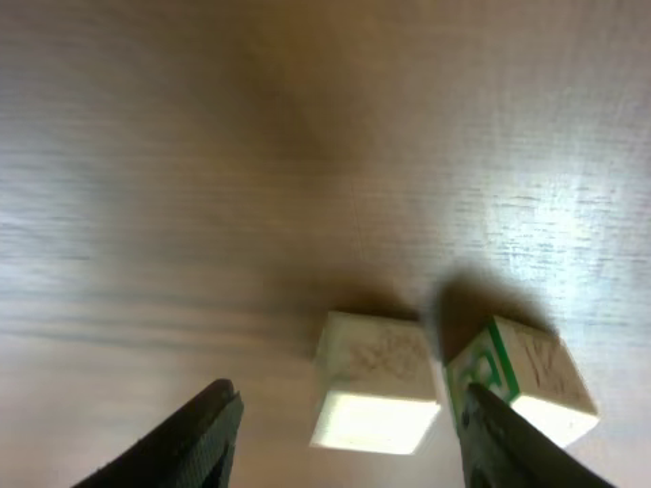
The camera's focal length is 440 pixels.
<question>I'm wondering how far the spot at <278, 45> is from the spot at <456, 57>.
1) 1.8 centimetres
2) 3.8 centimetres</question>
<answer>2</answer>
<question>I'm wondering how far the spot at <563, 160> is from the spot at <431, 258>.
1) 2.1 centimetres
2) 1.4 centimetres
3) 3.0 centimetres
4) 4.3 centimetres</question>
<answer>4</answer>
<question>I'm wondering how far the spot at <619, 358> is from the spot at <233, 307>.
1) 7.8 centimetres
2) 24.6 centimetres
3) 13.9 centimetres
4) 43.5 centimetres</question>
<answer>3</answer>
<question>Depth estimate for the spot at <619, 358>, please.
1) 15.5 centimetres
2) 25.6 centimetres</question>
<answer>1</answer>
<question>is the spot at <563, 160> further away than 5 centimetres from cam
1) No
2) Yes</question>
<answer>2</answer>
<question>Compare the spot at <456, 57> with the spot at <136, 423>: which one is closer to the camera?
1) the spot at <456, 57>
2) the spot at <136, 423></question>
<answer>1</answer>
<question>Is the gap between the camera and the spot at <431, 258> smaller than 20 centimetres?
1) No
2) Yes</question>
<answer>2</answer>
